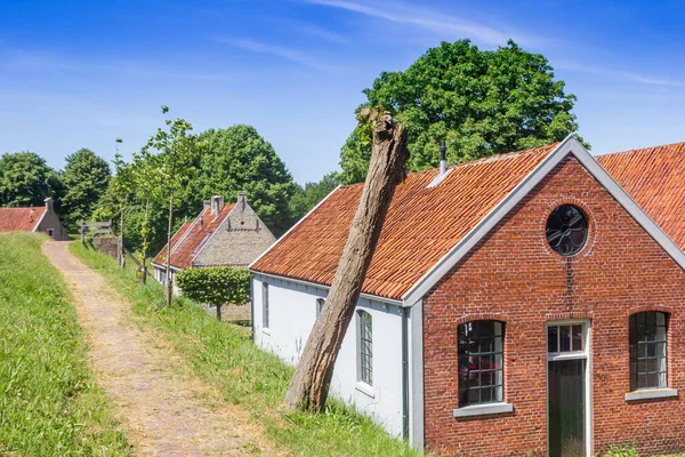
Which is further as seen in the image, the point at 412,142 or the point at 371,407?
the point at 412,142

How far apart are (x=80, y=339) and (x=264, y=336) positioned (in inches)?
266

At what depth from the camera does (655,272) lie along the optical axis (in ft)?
45.8

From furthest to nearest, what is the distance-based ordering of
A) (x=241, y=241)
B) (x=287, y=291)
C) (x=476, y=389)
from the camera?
(x=241, y=241) > (x=287, y=291) > (x=476, y=389)

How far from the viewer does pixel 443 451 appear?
12.5 metres

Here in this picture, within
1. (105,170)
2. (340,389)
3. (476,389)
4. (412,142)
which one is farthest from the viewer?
(105,170)

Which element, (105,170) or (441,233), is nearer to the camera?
(441,233)

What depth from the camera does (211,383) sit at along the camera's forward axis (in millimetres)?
12531

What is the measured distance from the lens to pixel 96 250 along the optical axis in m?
38.2

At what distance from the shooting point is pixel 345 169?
3303cm

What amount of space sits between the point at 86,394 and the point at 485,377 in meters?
7.32

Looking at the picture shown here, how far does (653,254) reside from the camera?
45.9ft

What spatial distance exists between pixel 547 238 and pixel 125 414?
8523 mm

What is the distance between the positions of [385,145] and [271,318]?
10.8 m

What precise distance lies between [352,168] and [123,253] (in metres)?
12.0

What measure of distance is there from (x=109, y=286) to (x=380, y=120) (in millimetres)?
16775

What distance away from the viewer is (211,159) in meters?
60.2

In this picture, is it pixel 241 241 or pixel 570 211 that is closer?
pixel 570 211

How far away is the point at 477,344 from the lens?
12.9 m

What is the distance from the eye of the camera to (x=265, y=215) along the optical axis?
58.9 m

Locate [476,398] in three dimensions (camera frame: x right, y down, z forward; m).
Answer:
(2.59, 3.28, 12.89)

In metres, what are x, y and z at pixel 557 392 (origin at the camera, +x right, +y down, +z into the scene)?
(4.31, 3.28, 13.34)

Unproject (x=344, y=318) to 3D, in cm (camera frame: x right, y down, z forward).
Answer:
(3, 151, 1120)
